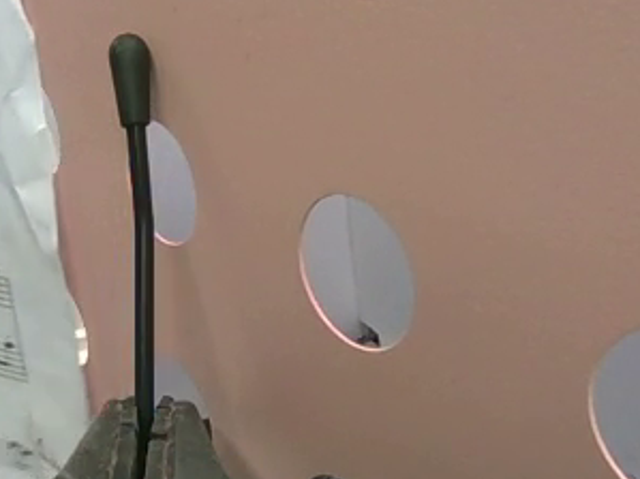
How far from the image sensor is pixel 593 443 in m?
0.098

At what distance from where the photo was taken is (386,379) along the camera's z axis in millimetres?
118

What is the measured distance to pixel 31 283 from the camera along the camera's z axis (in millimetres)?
181

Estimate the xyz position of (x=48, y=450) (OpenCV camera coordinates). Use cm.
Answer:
(-6.0, 4.6, 19.5)

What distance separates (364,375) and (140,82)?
0.174 feet

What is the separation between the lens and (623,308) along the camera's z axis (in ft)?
0.303

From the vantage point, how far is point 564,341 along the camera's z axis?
9.8 centimetres

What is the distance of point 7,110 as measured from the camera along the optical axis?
0.168 meters

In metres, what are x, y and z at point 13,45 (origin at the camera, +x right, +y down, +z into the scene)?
(-0.055, -0.034, 0.162)

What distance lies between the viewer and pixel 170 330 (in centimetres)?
15.3

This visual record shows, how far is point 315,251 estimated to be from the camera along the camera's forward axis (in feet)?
0.414

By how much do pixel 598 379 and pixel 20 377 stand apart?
0.437ft

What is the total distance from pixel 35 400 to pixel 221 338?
71 millimetres

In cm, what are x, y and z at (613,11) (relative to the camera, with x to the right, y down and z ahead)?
(2.5, -1.9, 8.5)

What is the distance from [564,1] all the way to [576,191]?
0.058ft

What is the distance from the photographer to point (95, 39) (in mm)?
146

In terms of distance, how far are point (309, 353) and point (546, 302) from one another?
3.9cm

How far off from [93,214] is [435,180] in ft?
0.255

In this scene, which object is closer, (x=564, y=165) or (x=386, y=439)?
(x=564, y=165)
